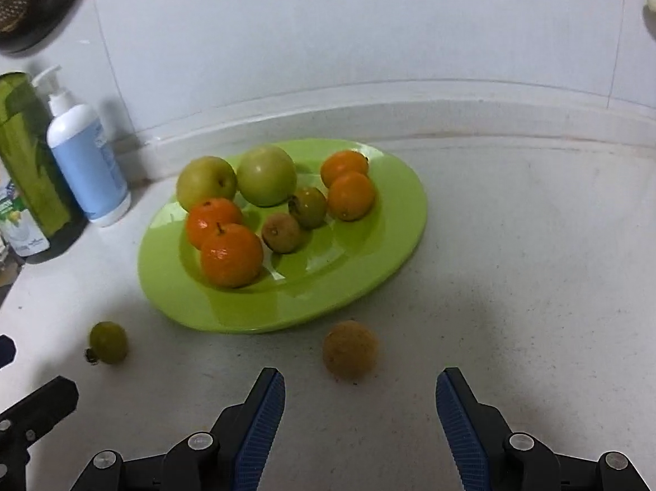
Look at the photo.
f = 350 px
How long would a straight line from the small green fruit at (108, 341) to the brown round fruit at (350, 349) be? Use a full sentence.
The distance from the small green fruit at (108, 341) to the brown round fruit at (350, 349) is 15.4 cm.
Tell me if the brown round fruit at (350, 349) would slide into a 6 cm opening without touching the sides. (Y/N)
Y
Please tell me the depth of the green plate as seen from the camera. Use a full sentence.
The green plate is at a depth of 22.2 cm.
